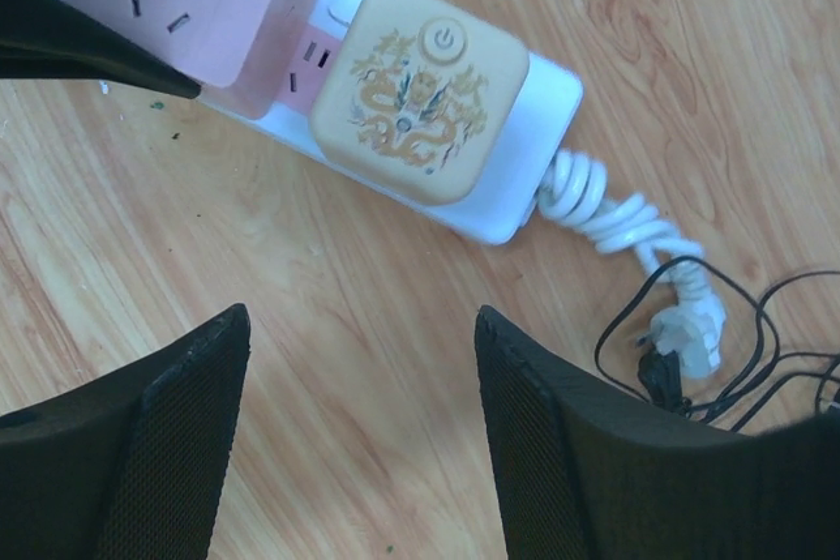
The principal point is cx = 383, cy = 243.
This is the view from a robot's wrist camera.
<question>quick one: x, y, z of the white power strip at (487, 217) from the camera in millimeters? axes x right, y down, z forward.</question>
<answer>(43, -11, 236)</answer>
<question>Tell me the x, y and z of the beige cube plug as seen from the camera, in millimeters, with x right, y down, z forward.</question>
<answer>(14, -52, 170)</answer>
